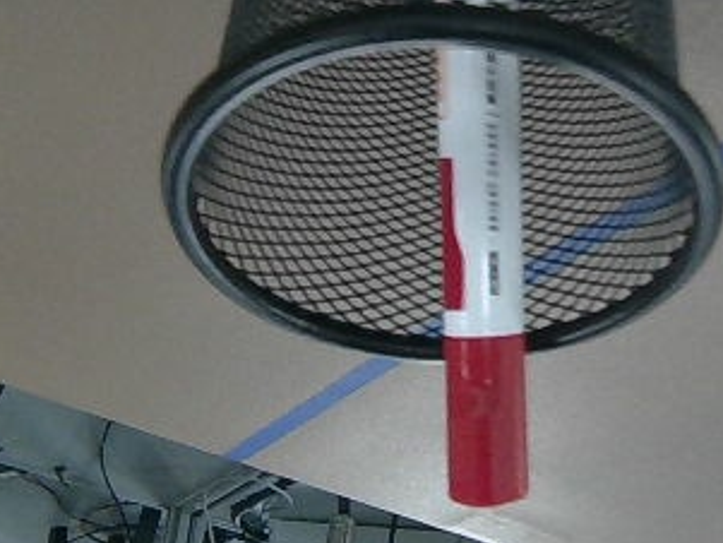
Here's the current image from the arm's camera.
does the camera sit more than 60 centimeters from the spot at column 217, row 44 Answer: Nope
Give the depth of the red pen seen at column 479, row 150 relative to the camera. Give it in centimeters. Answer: About 20.3 centimeters
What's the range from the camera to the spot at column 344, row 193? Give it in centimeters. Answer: About 23.7 centimeters
